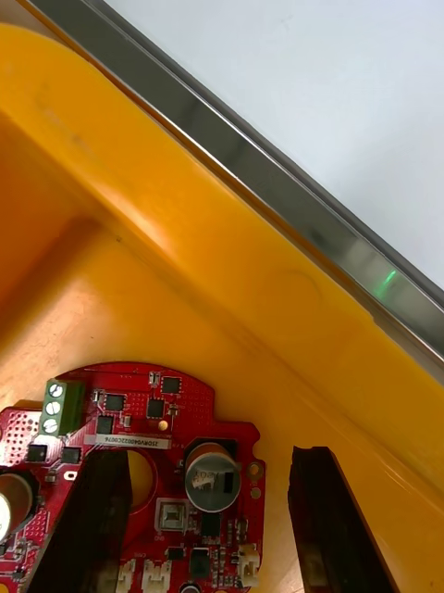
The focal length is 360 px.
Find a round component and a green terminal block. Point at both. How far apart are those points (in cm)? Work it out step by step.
Round component: pixel (210, 476), depth ≈ 10.3 cm
Green terminal block: pixel (62, 406), depth ≈ 10.8 cm
Offset in the image plane ≈ 4.8 cm
Depth offset = 10.8 - 10.3 = 0.5 cm
Distance = sqrt(offset in the image plane^2 + depth offset^2) = sqrt(4.8^2 + 0.5^2) = 4.8 cm
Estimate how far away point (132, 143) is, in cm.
6.2
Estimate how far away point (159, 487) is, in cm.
11.7
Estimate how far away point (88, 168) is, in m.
0.06
